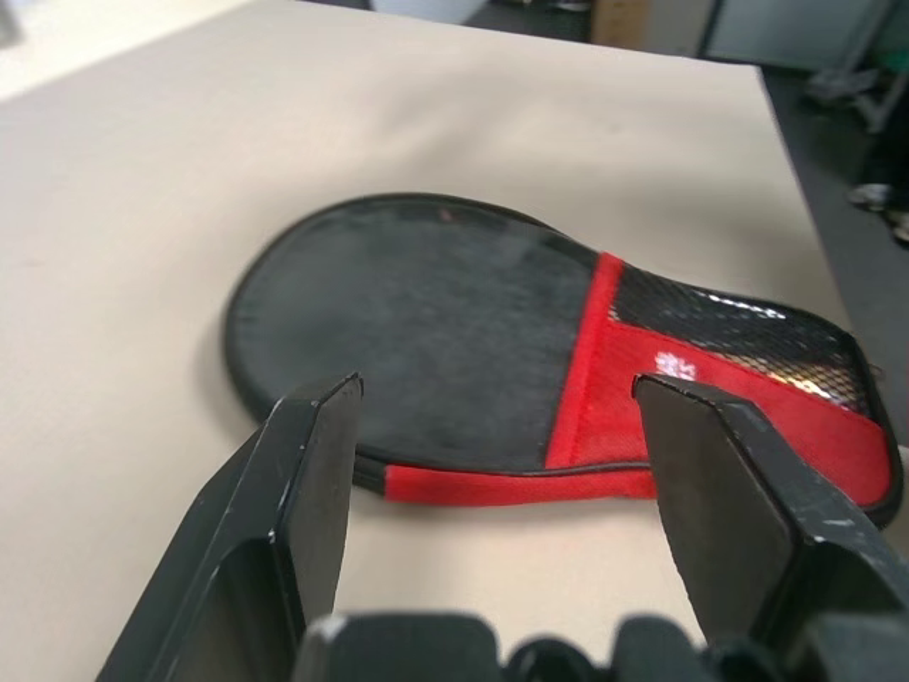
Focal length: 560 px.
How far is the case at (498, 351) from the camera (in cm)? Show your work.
True span: about 26.8 cm
Endpoints: (223, 338), (867, 370)
Span in pixels = sqrt((867 - 223)^2 + (370 - 338)^2) = 645 px
Distance = focal length * true span / span in pixels = 560 * 26.8 / 645 = 23.3 cm
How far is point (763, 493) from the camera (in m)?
0.065
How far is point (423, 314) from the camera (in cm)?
25.1
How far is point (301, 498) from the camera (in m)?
0.066
